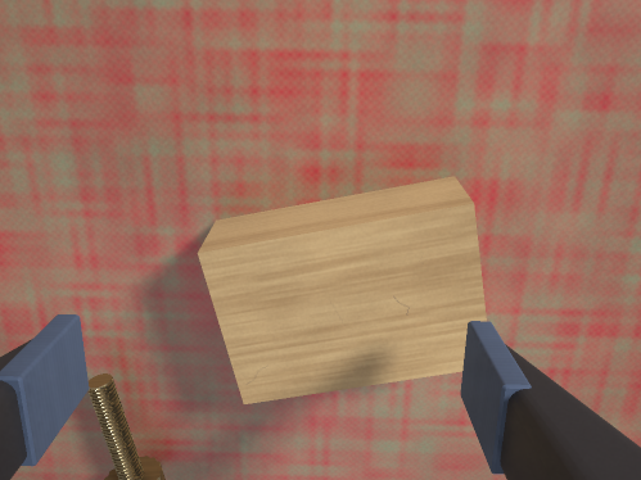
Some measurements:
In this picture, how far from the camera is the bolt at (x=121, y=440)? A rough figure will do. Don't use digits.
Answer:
Eighteen centimetres.
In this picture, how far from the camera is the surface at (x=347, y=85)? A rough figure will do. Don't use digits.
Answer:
Fifteen centimetres.
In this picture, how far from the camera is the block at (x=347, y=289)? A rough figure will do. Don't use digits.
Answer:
Fourteen centimetres.
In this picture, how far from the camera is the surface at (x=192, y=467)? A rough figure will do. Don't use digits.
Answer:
Twenty centimetres.
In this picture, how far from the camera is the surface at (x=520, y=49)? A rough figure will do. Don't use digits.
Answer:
Fourteen centimetres.
